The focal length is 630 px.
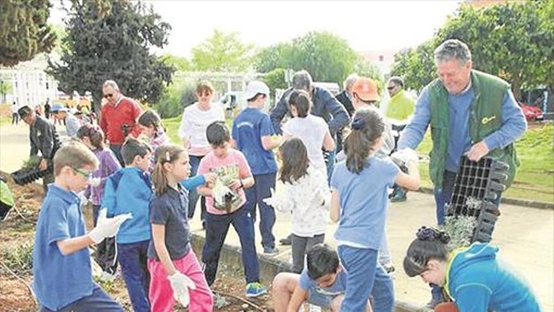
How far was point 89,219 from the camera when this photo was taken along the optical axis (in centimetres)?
863

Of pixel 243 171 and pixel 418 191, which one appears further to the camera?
pixel 418 191

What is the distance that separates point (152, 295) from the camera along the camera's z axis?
14.0ft

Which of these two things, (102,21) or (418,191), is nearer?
(418,191)

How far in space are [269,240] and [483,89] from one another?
285 cm

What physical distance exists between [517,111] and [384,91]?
5.20 meters

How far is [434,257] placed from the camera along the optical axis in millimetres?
2996

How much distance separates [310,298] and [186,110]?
3533 mm

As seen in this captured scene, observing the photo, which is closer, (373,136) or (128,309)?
(373,136)

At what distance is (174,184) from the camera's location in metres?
4.14

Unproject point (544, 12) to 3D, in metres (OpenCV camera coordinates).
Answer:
(5.91, -3.16, 13.98)

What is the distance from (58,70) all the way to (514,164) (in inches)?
1045

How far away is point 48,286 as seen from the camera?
11.4 feet

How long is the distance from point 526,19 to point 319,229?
19775 millimetres

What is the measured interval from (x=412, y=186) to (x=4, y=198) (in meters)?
3.29

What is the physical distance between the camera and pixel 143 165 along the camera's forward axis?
465 cm

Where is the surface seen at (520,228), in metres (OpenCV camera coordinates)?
(2.92, 0.87, 7.57)

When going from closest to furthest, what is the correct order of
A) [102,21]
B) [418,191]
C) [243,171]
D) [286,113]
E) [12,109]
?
[243,171] → [286,113] → [418,191] → [102,21] → [12,109]

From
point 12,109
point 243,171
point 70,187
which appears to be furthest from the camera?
point 12,109

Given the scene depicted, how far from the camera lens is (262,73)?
63.4 metres

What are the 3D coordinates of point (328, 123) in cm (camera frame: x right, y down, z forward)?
(54, -33, 653)

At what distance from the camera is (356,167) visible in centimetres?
362

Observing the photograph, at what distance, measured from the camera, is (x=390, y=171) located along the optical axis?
3629 millimetres
